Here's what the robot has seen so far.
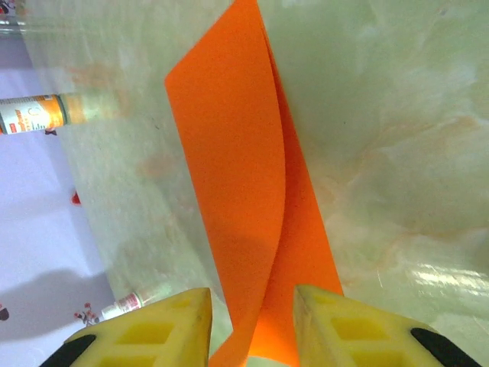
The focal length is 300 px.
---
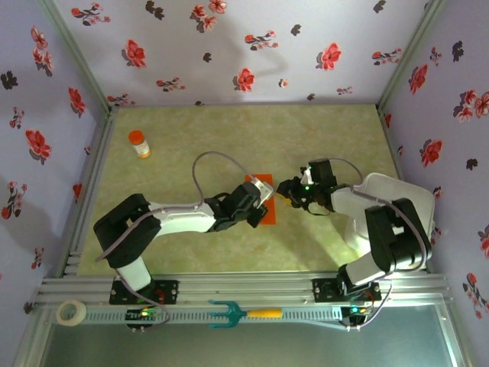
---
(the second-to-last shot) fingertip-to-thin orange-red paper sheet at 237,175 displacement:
0.007 m left, 0.006 m up, 0.085 m forward
